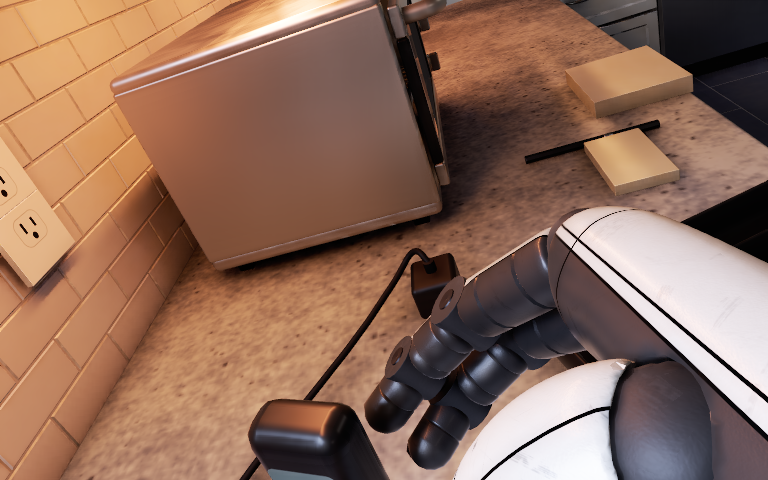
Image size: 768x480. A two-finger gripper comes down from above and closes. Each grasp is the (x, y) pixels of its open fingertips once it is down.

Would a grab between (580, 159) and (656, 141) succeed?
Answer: Yes

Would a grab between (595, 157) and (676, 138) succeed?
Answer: No

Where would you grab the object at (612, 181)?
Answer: [[587, 173], [669, 152]]

